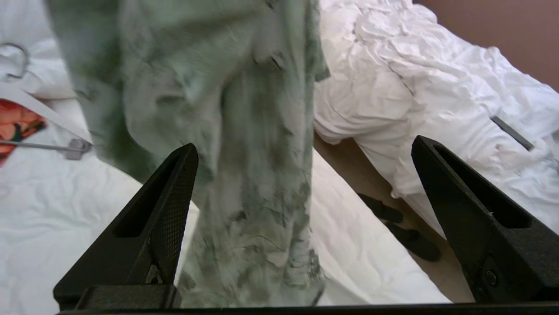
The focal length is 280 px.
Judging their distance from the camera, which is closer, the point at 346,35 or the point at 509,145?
the point at 509,145

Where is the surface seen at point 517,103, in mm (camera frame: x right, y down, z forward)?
(915, -219, 1068)

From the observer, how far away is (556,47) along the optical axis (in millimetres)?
1613

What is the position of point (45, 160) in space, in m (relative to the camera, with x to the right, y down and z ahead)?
(-0.511, 0.001, 0.617)

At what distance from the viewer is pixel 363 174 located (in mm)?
1525

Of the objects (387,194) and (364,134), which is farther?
(387,194)

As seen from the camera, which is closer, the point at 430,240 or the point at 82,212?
the point at 82,212

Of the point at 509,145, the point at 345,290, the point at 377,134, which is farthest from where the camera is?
the point at 377,134

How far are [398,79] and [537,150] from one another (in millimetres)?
516

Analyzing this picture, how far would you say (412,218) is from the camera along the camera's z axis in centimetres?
136.9

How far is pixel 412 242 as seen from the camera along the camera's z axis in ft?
4.25

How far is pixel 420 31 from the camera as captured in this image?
126.7 centimetres

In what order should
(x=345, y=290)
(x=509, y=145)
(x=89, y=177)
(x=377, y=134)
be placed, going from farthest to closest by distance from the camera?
(x=377, y=134)
(x=509, y=145)
(x=89, y=177)
(x=345, y=290)

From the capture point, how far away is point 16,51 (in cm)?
64.8

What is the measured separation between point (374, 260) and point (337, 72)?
831mm

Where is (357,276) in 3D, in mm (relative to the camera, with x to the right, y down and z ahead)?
(158, 229, 558)

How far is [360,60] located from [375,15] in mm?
322

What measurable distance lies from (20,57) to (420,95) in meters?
1.14

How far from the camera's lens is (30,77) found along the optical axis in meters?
0.66

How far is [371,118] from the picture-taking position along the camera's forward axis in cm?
109.9

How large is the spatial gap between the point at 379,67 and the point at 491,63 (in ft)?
1.74

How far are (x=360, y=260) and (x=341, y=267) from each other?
49mm

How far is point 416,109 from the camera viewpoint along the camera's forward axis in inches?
38.67
